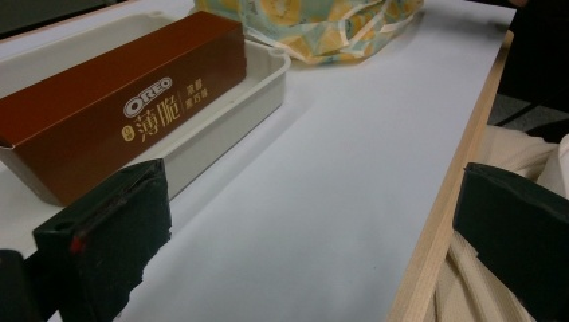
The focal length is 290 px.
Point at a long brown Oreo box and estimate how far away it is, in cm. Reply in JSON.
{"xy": [82, 121], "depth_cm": 17.2}
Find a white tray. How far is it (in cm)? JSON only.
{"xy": [191, 149], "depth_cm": 18.8}
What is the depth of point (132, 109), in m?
0.196
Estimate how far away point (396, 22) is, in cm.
37.3
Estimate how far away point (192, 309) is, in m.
0.147
